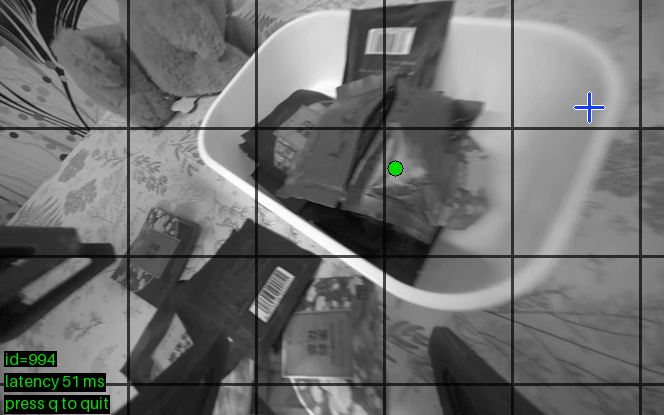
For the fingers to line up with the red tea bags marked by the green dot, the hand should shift 3.5 cm to the right.
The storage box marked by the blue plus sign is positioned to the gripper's right.
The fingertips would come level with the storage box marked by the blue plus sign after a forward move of 5.9 cm.
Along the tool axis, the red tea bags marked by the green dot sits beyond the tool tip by 6.0 cm.
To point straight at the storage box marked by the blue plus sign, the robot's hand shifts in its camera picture up.
